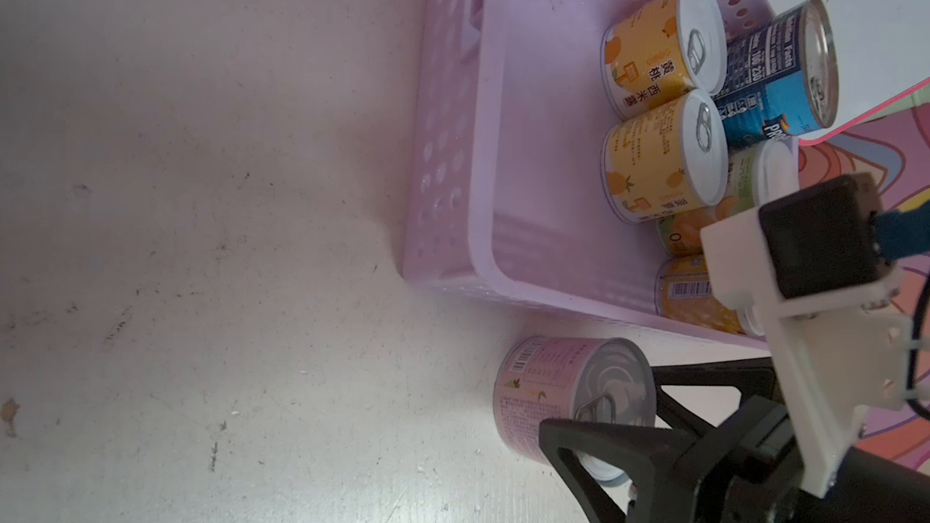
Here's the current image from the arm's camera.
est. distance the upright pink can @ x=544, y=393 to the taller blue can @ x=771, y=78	27.5 centimeters
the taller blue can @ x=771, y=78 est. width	8.7 centimeters
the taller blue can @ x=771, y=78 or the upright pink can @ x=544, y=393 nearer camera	the upright pink can
